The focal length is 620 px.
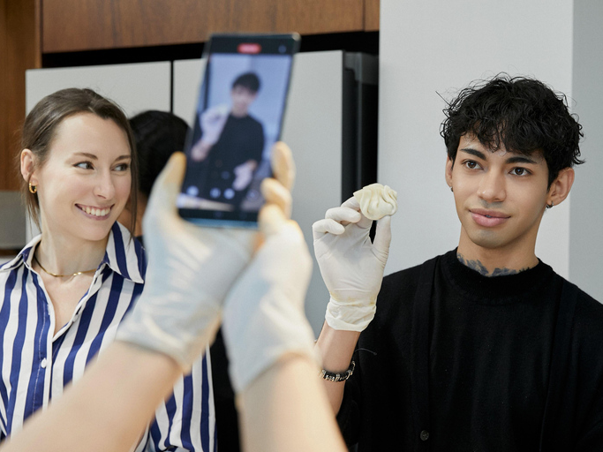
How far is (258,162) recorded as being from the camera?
51 centimetres

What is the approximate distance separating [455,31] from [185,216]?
152cm

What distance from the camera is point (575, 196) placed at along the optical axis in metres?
1.66

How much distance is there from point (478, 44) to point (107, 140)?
3.61ft

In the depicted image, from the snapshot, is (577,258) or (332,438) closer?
(332,438)

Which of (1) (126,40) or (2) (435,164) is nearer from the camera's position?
(2) (435,164)

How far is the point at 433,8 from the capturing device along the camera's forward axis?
185 cm

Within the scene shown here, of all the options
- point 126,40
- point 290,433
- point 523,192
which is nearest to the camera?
point 290,433

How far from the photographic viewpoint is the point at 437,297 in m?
1.35

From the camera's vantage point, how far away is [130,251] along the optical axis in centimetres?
137

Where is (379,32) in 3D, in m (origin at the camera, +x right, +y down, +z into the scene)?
(0.25, -0.62, 1.99)

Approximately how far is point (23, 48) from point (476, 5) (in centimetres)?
180

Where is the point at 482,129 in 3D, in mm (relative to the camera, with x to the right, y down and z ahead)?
(368, -196, 1256)

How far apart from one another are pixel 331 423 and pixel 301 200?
1451 millimetres

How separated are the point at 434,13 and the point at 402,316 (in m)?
0.98

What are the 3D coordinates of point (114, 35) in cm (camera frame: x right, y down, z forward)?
(-68, -69, 225)

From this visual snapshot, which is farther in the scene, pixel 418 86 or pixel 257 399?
pixel 418 86

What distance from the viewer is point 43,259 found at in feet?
4.64

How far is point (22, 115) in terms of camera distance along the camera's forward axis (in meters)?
2.46

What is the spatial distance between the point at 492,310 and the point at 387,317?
0.74 feet

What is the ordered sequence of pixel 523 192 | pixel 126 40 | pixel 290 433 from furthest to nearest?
1. pixel 126 40
2. pixel 523 192
3. pixel 290 433

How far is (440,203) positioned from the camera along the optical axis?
1.84m

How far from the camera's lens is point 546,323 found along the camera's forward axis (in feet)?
4.06
